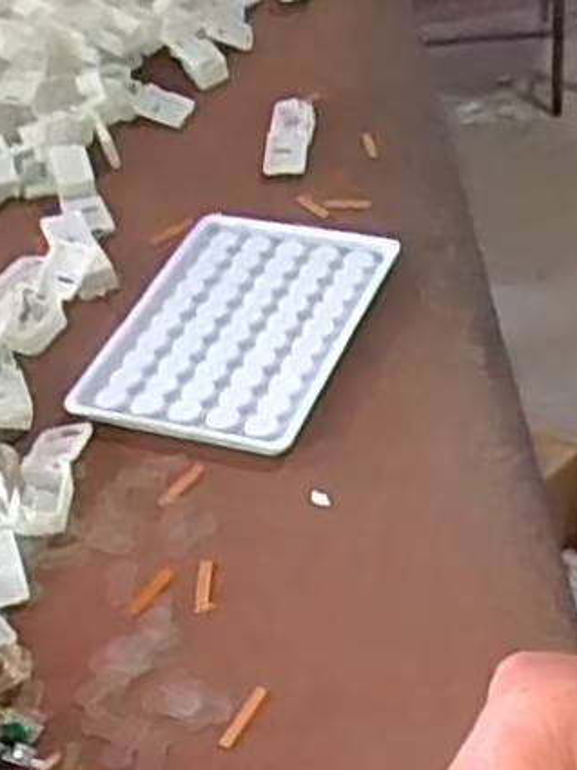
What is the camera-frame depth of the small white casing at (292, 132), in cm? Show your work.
Opposite edges: (299, 98), (280, 176)
Actual size across the view ≈ 4.0 cm
Apparent size = √((299 - 280)² + (176 - 98)²) = 80 px
Focal length ≈ 1200 px
Distance from the camera = focal length × actual size / apparent size = 1200 × 4.0 / 80 = 60.0 cm
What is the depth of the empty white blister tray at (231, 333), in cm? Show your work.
Opposite edges: (65, 409), (398, 243)
Actual size across the view ≈ 15.2 cm
Apparent size = √((398 - 65)² + (409 - 243)²) = 372 px
Distance from the camera = focal length × actual size / apparent size = 1200 × 15.2 / 372 = 49.0 cm
